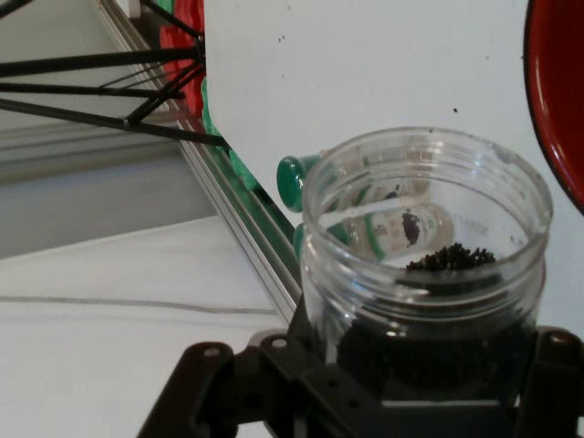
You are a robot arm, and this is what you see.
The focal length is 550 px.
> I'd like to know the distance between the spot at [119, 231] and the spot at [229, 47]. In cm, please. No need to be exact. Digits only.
41
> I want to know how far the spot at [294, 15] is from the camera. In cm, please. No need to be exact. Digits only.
53
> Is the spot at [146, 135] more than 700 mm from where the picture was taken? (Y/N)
Y
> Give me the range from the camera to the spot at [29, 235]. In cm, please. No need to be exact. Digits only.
94
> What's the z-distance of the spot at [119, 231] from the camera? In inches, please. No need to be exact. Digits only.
38
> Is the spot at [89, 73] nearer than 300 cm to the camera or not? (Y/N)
Y
